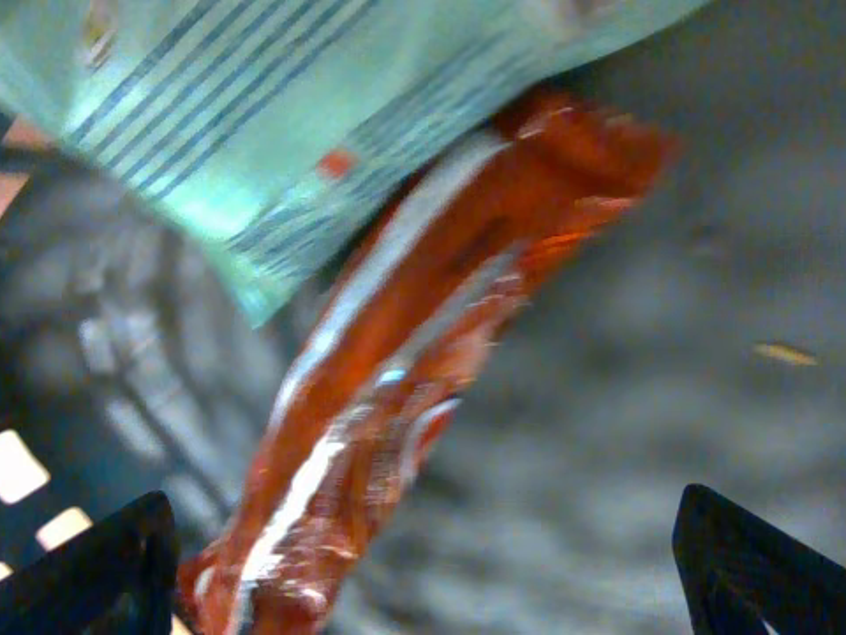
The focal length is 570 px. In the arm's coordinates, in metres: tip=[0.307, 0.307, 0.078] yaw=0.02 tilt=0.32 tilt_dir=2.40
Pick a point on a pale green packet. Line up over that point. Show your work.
Pale green packet: pixel (261, 108)
Spot straight below the gripper: (477, 395)
Error right in the picture ~ -0.038 m
Error up in the picture ~ 0.068 m
Picture right, in the arm's axes = (cos(yaw), sin(yaw)) = (cos(0.02), sin(0.02)) = (1.000, 0.020)
Picture up, in the arm's axes = (-sin(yaw), cos(yaw)) = (-0.020, 1.000)
Move = error right * picture right + error up * picture up = -0.038 * (1.000, 0.020) + 0.068 * (-0.020, 1.000) = (-0.039, 0.067) m
Goal = tip + move = (0.307, 0.307) + (-0.039, 0.067) = (0.268, 0.374) m
Length of the move = sqrt((-0.039)**2 + 0.067**2) = 0.078 m
Lined up before the move (within 0.02 m)? 0.078 >= 0.02, so no
